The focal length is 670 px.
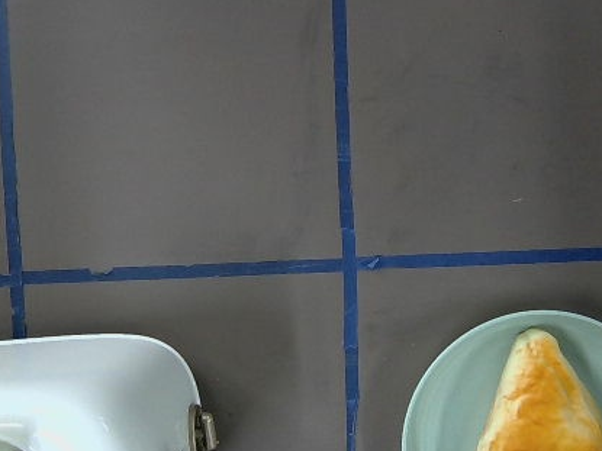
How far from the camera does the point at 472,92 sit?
1.595 feet

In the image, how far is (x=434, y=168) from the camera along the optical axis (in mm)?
489

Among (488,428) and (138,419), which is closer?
(138,419)

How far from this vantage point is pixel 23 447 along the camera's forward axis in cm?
33.7

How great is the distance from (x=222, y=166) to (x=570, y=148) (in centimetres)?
25.5

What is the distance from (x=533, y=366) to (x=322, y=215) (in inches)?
7.21

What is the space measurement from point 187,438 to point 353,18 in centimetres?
31.4

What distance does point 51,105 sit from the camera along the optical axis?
1.615 ft

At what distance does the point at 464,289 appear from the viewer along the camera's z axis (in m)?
0.492

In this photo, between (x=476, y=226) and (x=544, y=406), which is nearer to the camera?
(x=544, y=406)

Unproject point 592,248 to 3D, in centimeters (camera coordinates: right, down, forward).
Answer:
(21.6, 1.7, 48.9)

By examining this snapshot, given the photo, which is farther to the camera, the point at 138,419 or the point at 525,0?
the point at 525,0

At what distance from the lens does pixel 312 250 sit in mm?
493

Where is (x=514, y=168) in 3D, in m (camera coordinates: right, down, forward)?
(0.156, -0.041, 0.488)

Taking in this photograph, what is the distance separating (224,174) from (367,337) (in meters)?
0.160

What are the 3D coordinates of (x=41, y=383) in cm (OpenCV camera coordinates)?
(-14.1, 8.6, 36.5)

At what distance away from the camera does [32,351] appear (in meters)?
0.448

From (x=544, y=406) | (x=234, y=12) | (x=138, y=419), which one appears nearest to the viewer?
(x=138, y=419)

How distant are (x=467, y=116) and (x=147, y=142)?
0.766ft

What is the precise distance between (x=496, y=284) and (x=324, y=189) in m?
0.146

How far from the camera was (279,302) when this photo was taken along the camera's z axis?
1.626 ft

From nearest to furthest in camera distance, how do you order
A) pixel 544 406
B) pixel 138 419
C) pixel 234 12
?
1. pixel 138 419
2. pixel 544 406
3. pixel 234 12

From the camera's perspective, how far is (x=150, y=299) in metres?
0.497
